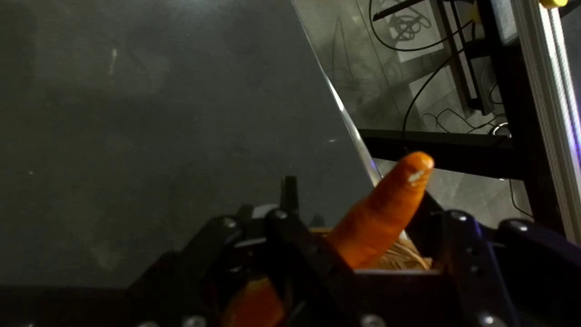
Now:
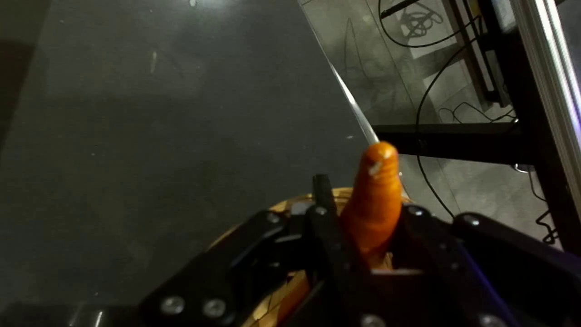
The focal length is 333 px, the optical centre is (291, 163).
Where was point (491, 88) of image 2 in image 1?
[474, 95]
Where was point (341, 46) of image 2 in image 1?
[329, 45]
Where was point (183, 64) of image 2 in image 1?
[150, 65]
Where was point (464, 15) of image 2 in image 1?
[452, 23]
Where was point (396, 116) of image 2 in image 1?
[381, 119]
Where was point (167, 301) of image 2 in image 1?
on the gripper
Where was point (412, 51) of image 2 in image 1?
[399, 54]
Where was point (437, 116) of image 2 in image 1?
[421, 122]
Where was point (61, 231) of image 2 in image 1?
out of view
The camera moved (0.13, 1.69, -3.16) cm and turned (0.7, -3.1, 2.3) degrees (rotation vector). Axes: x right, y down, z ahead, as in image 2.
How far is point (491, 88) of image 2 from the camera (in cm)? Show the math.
Match in image 1: (474, 95)
Lens distortion: small
With the camera's turn undone = (474, 95) rotated by (-0.7, 3.1, -2.3) degrees = (495, 89)
Disparity in x = 495 - 491 = 4 px, too small to triangulate
Depth ≈ 152.8 cm
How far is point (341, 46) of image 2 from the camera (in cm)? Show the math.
Match in image 1: (329, 45)
Lens distortion: small
With the camera's turn undone = (329, 45) rotated by (-0.7, 3.1, -2.3) degrees = (342, 47)
Disparity in x = 342 - 341 = 1 px, too small to triangulate
Depth ≈ 125.6 cm
